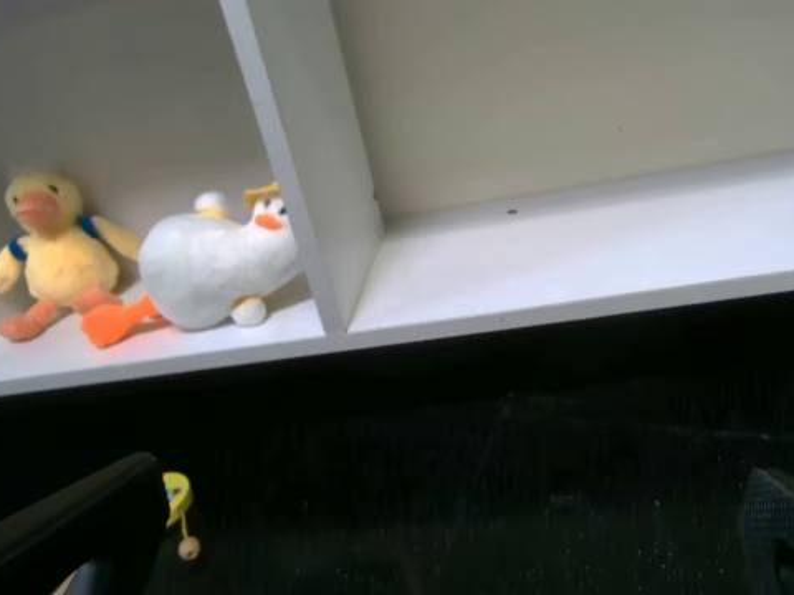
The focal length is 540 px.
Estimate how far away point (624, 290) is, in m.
0.31
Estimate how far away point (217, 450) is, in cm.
39.2
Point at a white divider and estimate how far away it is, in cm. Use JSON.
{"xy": [285, 38], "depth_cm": 29.6}
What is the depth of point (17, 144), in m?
0.45
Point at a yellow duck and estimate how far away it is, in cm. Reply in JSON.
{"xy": [71, 266], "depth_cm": 43.0}
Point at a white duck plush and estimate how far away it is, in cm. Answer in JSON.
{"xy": [215, 261], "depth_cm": 34.0}
